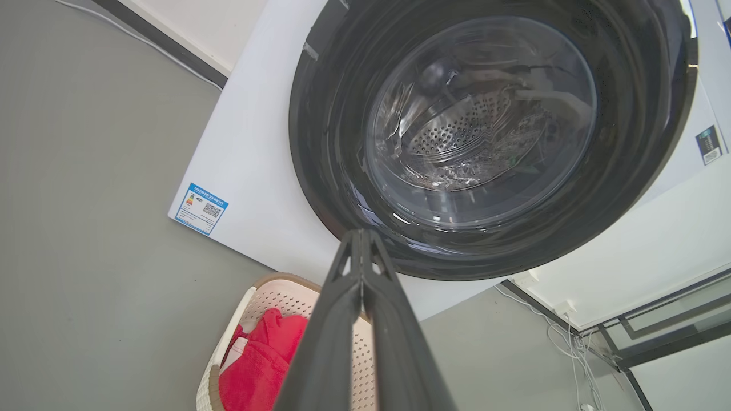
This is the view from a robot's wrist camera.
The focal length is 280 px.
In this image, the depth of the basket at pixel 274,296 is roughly 18 inches.
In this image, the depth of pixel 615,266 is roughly 45 inches.
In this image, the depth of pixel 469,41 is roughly 12 inches.
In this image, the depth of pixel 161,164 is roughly 23 inches.
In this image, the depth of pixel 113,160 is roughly 21 inches.
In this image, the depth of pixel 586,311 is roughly 53 inches.
